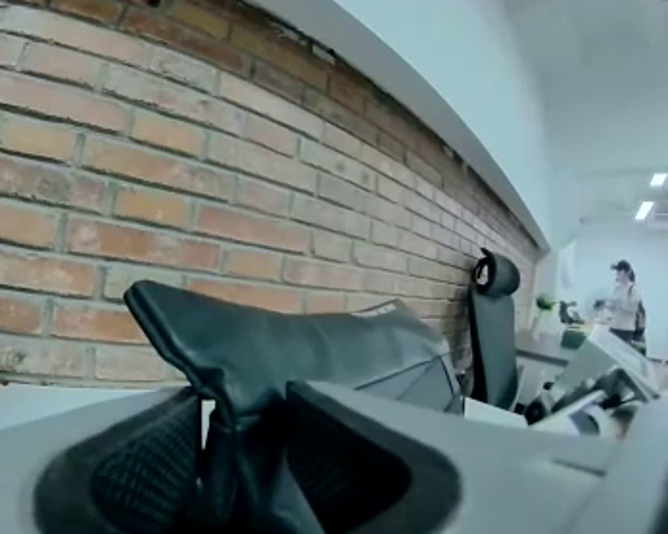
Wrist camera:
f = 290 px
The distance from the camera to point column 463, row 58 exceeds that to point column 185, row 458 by 0.638m.
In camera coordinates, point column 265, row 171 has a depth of 0.475m.
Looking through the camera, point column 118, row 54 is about 0.275m away.
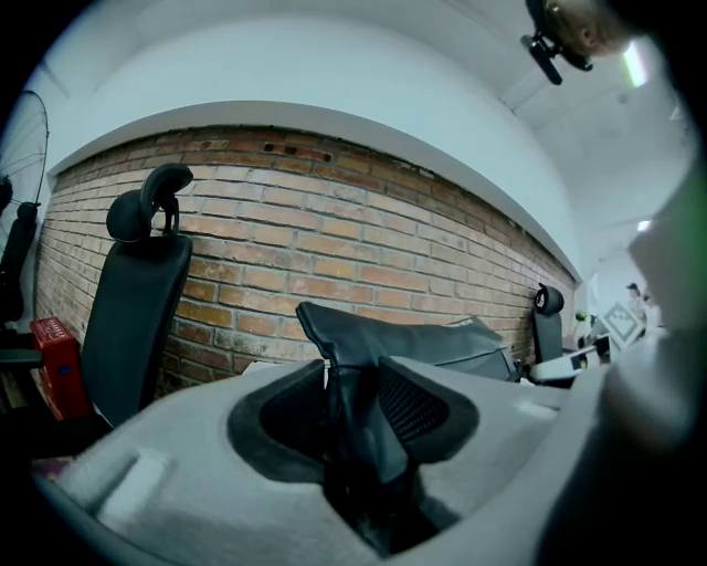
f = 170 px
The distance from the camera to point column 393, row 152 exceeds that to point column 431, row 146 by 0.061m.
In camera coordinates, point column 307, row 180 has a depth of 0.432m.
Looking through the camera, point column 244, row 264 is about 0.385m away.
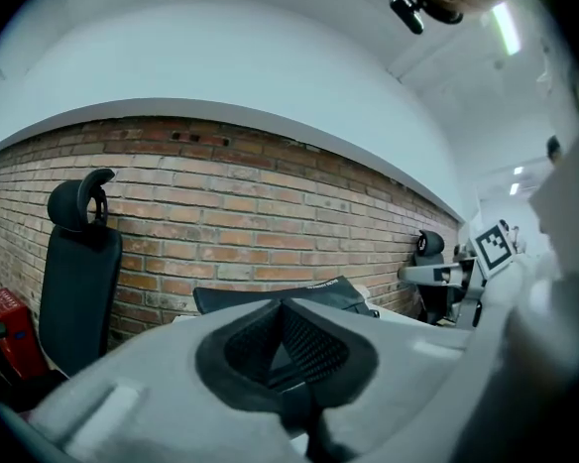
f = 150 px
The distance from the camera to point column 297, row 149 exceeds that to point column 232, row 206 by 0.108m.
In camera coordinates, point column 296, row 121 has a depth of 0.433m.
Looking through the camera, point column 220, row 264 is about 0.449m away.
